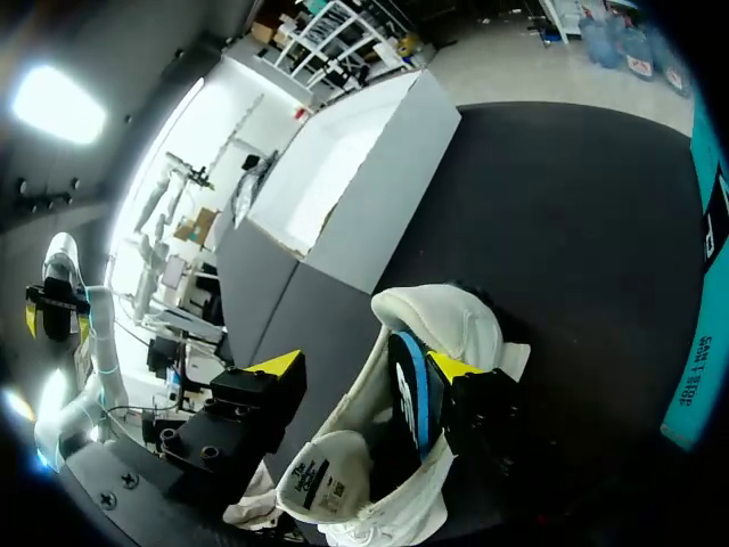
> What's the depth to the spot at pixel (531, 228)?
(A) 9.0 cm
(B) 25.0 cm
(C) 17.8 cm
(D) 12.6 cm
(C)
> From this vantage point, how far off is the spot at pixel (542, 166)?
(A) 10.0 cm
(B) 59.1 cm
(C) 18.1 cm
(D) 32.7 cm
(C)
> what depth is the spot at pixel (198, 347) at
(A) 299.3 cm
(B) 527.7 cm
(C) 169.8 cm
(C)
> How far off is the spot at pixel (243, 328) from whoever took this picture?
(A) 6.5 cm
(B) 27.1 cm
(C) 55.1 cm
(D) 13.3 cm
(C)
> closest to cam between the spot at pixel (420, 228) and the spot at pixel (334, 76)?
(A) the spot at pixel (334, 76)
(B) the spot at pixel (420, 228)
(B)
